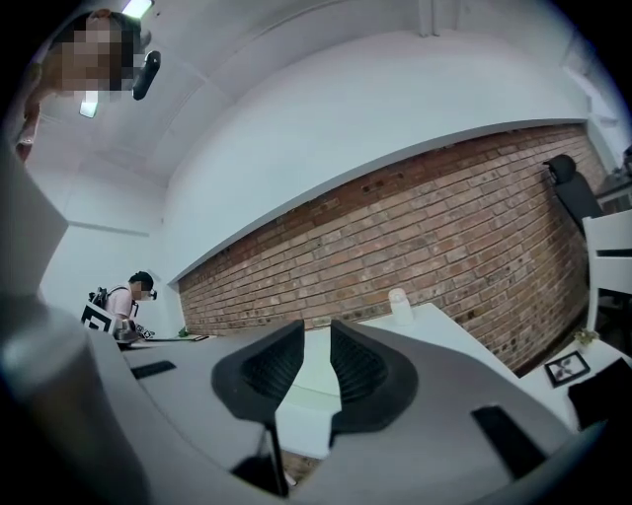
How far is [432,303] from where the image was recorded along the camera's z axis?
55.2cm

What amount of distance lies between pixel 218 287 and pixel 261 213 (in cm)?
79.4

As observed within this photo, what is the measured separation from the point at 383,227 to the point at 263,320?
902mm

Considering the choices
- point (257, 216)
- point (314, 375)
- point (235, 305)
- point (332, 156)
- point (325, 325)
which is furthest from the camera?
point (235, 305)

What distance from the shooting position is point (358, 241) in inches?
28.07

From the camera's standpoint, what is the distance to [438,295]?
21.43 inches

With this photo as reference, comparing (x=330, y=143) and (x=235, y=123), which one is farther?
(x=235, y=123)

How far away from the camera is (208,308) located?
1145 mm

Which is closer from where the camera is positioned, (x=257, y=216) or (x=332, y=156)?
(x=332, y=156)

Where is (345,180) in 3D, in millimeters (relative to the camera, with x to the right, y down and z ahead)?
(137, -337, 697)

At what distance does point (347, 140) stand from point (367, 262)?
0.608m

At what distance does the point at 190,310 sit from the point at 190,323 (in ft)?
0.553

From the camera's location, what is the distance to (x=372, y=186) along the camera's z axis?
0.706m

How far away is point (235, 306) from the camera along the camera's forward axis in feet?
3.279

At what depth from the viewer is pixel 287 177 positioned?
2.437ft

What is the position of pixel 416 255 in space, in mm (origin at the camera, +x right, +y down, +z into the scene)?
(447, 32, 604)

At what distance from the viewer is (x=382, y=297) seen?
0.643 m

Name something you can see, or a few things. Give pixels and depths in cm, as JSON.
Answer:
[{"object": "folder", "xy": [313, 380], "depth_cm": 33.9}]
